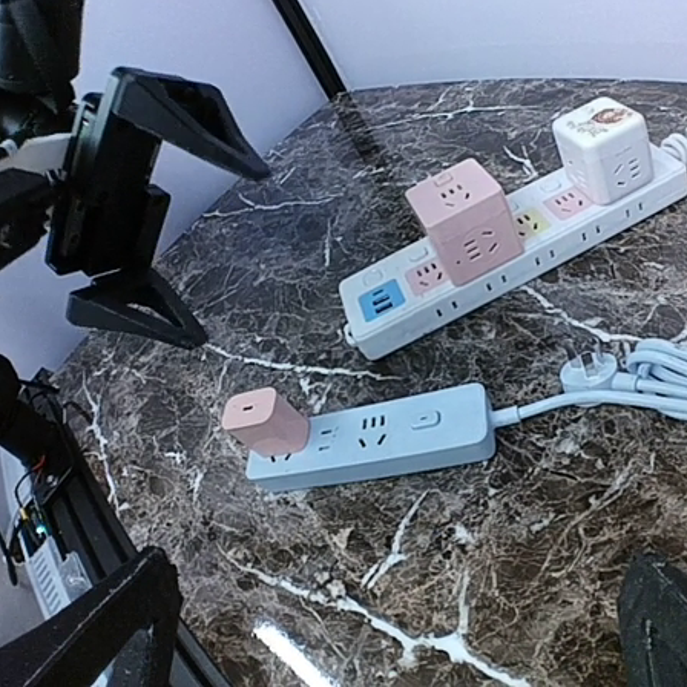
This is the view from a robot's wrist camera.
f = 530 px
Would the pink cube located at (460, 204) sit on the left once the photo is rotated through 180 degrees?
yes
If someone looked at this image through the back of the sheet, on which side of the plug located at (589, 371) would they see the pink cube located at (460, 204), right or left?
right
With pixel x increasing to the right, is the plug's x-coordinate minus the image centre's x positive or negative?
positive
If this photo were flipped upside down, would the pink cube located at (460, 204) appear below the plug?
yes
